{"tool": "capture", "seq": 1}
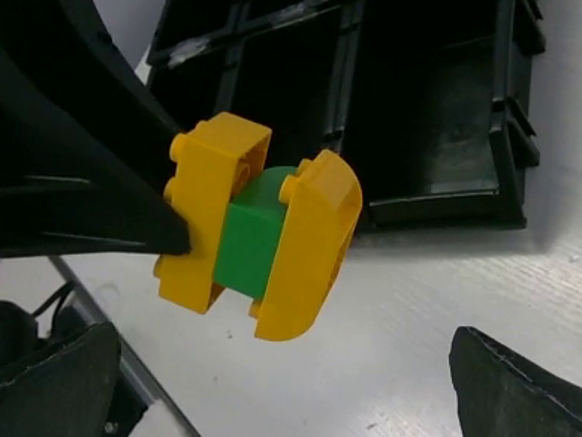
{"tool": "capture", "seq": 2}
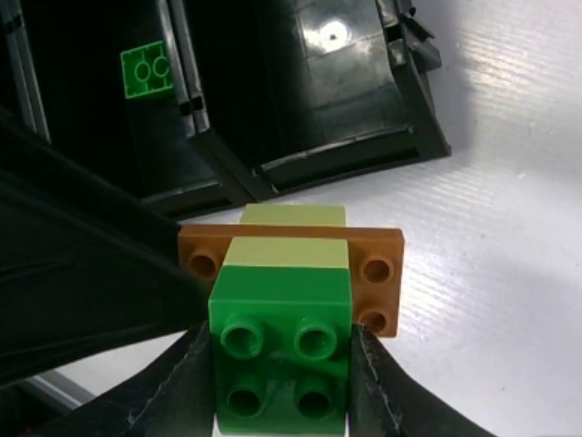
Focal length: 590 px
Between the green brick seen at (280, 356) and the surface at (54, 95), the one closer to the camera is the green brick seen at (280, 356).
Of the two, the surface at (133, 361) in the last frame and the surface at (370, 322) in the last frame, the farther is the surface at (133, 361) in the last frame.
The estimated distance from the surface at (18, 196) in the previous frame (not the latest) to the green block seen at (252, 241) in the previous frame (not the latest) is 84 mm.
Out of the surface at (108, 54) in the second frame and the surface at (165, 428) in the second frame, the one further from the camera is the surface at (108, 54) in the second frame.
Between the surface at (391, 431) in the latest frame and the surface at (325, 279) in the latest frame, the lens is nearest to the surface at (391, 431) in the latest frame.
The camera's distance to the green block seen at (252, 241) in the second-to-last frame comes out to 185 mm.
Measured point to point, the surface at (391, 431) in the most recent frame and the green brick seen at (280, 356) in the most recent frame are 60 mm apart.
